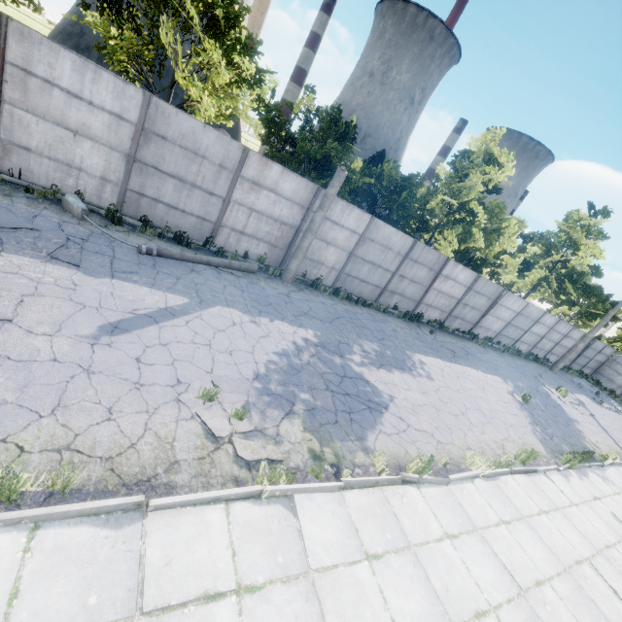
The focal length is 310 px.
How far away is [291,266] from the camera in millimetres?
12172

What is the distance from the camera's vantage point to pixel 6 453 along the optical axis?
3.50m

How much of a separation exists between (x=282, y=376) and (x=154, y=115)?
8.45 metres

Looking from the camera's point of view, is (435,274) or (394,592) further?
(435,274)

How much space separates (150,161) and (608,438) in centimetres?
2456

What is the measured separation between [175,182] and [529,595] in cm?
1320

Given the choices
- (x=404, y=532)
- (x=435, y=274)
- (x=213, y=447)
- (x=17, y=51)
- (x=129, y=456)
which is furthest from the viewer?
(x=435, y=274)

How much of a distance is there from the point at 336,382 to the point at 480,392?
8.02 meters

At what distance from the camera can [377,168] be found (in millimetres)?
17578

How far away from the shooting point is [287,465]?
476 cm

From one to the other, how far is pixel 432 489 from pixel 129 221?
1124cm

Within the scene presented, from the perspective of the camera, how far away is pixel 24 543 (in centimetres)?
298

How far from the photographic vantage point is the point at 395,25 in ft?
235

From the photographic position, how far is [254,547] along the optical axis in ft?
12.8

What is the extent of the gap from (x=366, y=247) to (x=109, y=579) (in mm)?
13259

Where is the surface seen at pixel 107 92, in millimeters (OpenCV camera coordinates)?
(-5539, -5936, 8461)

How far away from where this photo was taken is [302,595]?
3.74 meters

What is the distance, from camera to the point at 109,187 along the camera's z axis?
9664 mm

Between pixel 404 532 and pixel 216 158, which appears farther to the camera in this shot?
pixel 216 158

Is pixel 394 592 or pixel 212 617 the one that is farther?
pixel 394 592

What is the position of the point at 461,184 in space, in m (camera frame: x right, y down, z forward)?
(7.65, -6.46, 15.85)

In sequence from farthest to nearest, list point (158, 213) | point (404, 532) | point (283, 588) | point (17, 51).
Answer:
point (158, 213)
point (17, 51)
point (404, 532)
point (283, 588)

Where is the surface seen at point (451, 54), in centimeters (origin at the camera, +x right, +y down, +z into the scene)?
(3384, -6171, 7494)
